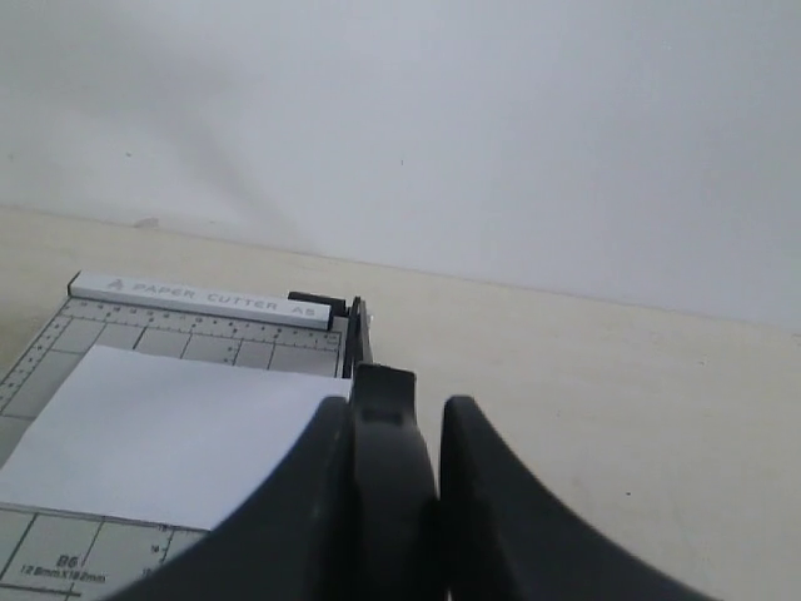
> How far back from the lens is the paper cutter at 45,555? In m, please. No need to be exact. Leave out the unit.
0.25
